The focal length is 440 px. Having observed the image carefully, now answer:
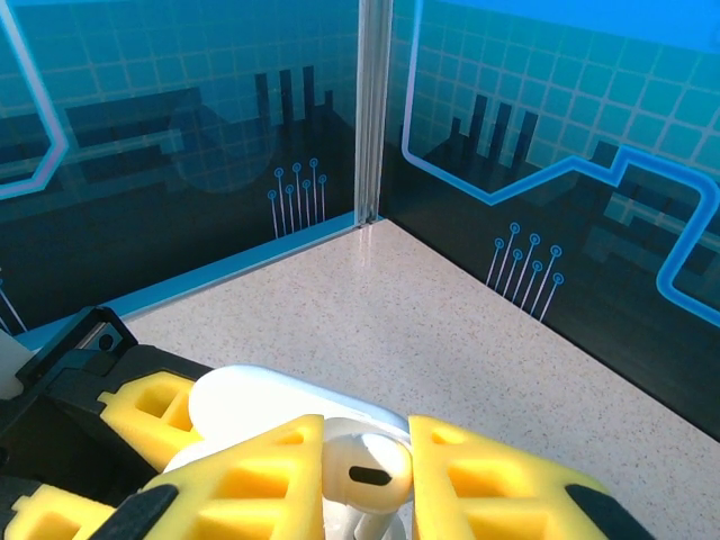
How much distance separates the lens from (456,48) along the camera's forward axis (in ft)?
2.152

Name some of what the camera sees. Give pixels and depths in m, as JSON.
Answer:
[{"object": "aluminium post", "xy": [371, 113], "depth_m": 0.824}]

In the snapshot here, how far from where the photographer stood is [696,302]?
514mm

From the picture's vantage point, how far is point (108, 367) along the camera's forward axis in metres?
0.134

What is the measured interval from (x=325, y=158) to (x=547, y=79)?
0.416 meters

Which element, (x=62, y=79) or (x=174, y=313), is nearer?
(x=62, y=79)

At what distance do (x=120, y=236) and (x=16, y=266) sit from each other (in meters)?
0.137

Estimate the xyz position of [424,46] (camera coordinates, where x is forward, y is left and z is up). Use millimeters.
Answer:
(702, -101, 366)

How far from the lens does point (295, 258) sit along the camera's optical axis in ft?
2.653

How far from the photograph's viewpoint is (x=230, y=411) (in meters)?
0.104

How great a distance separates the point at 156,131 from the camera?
24.83 inches

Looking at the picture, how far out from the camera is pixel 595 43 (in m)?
0.506

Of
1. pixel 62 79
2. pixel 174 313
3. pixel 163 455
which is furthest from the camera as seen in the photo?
pixel 174 313

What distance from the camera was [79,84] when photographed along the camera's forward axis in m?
0.547

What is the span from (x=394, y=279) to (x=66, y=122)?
1.724 feet

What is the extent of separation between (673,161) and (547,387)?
0.317m

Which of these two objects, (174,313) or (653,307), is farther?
(174,313)

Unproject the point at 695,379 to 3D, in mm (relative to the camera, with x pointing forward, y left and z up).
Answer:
(544, -417, -131)
